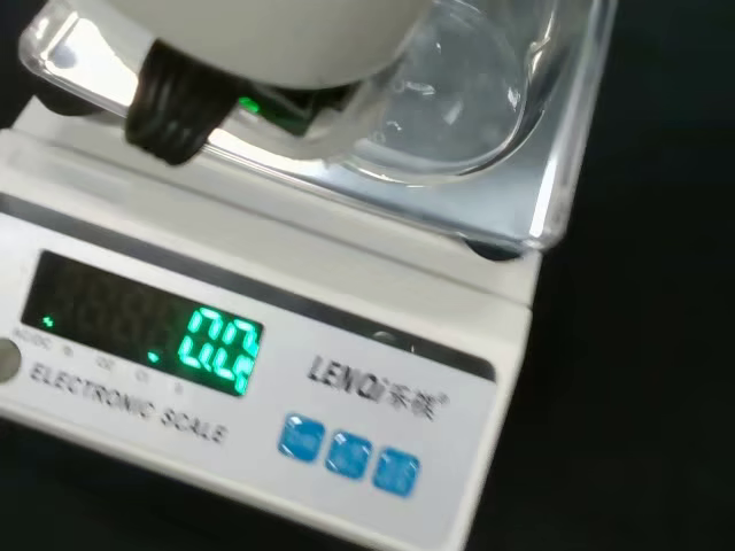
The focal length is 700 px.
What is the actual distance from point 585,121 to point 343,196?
0.09m

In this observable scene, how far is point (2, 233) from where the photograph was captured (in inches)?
9.04

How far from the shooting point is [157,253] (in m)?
0.23

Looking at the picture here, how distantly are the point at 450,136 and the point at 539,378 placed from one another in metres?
0.11

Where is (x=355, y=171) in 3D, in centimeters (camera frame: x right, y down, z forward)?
(-0.5, -3.6, 23.6)

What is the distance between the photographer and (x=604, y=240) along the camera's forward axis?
31.5cm

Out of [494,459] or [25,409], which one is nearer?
[25,409]

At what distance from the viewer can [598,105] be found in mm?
350

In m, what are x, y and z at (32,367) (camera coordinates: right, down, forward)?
(-0.109, 0.029, 0.228)

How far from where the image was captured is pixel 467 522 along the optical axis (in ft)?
0.76

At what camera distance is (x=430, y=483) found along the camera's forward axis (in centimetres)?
23.1

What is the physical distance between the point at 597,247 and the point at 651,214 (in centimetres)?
3.5

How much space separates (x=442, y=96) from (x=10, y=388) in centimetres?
17.1

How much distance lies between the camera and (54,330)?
8.97 inches

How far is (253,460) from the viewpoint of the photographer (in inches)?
8.94

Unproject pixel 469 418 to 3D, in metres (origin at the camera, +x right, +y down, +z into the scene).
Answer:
(0.032, 0.047, 0.231)

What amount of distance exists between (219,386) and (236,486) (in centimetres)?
3.3

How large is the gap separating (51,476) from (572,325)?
0.20 meters

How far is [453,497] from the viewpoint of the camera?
231 mm

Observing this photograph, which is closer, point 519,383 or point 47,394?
point 47,394

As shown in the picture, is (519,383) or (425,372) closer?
(425,372)
